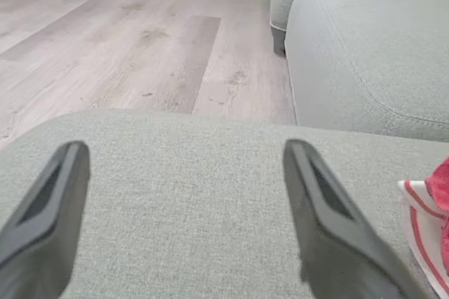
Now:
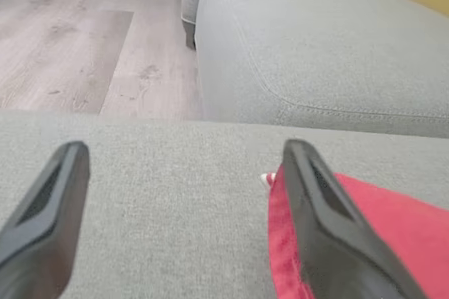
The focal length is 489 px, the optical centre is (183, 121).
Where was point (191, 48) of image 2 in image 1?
[279, 55]
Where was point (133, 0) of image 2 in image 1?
[220, 6]
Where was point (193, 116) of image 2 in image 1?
[283, 123]
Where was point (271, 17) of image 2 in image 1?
[373, 26]
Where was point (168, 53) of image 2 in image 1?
[256, 59]
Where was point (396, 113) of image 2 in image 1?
out of view
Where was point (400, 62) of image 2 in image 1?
out of view
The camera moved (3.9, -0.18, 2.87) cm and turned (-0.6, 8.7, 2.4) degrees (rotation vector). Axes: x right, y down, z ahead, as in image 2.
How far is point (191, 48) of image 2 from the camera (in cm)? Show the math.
Match in image 1: (279, 55)
Lens distortion: small
Without the rotation = (279, 55) rotated by (0.6, -8.7, -2.4) degrees = (201, 49)
Shift in x = 201 − 191 = 10 px
Pixels from centre = 201 − 183 = 18 px
Depth = (focal length × move right − pixels from centre × move ahead) ÷ shift = (489 × 3.9 − 18 × 2.87) ÷ 10 = (1907.1 − 51.66) ÷ 10 = 1855.44 ÷ 10 = 185.5 cm
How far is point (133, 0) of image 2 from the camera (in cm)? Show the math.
Match in image 1: (220, 6)
Lens distortion: small
Without the rotation = (220, 6) rotated by (0.6, -8.7, -2.4) degrees = (141, 1)
Shift in x = 141 − 133 = 8 px, too small to triangulate
Depth ≈ 259.4 cm
